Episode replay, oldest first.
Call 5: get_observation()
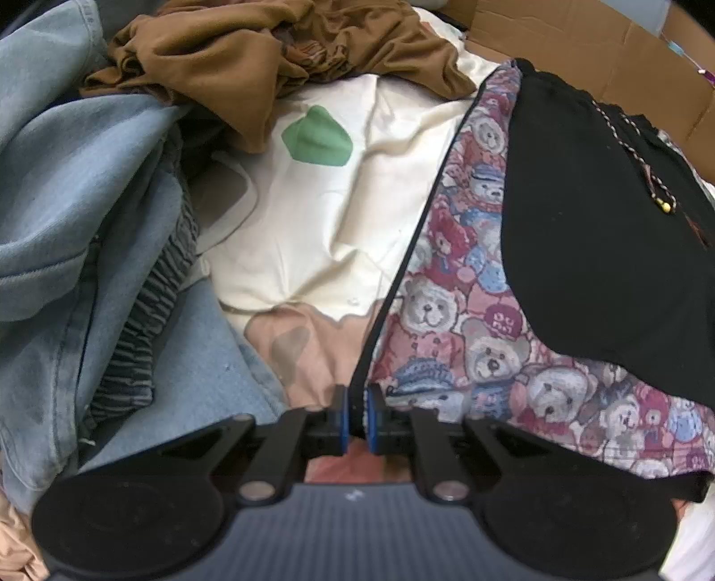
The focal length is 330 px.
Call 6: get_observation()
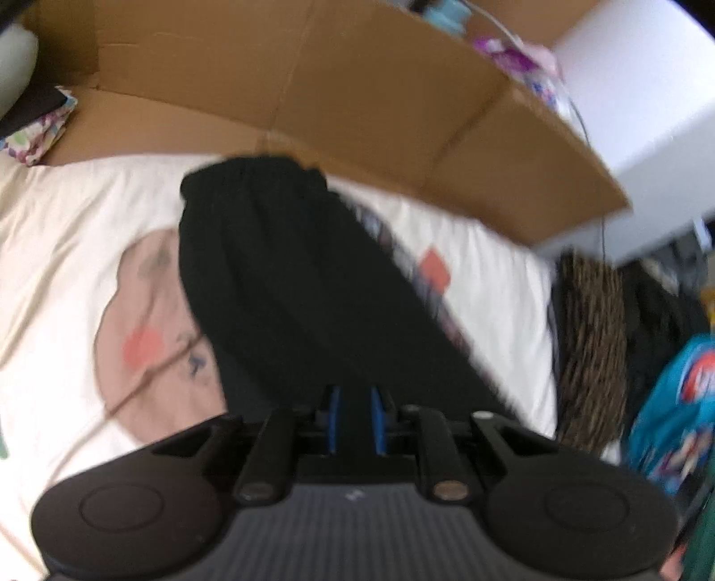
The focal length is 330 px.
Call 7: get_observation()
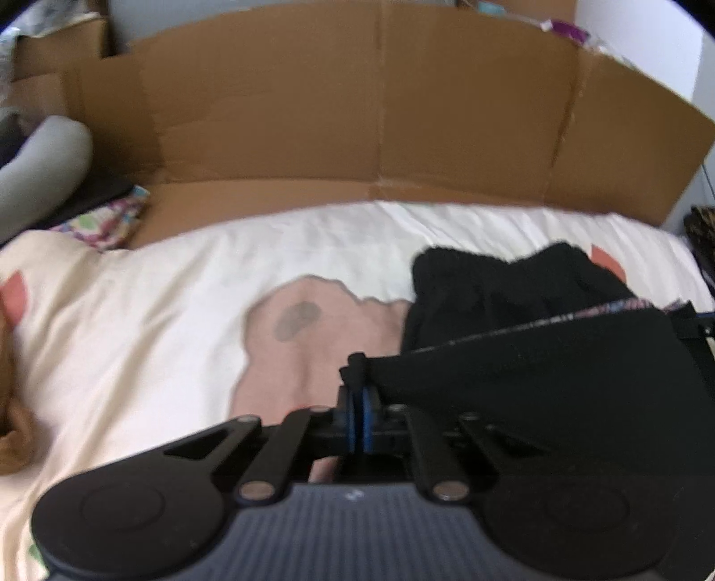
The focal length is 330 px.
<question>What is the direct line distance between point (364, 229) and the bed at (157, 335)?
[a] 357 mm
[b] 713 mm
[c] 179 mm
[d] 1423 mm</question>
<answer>[c]</answer>
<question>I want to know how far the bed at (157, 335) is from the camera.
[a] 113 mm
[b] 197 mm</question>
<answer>[b]</answer>
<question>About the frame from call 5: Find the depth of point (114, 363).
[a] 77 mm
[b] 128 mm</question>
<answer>[b]</answer>
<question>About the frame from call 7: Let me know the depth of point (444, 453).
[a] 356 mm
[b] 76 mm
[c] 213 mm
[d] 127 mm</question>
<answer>[b]</answer>
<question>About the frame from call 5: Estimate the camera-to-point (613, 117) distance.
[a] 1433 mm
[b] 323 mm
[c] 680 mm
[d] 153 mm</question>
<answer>[b]</answer>
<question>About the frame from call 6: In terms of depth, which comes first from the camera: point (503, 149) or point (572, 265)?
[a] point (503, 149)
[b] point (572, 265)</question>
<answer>[a]</answer>
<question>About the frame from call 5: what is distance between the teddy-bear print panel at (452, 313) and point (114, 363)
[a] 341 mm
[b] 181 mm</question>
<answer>[b]</answer>
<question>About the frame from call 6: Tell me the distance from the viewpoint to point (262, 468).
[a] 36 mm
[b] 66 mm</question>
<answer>[b]</answer>
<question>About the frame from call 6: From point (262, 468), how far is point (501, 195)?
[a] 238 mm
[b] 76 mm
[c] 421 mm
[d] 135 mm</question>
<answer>[c]</answer>
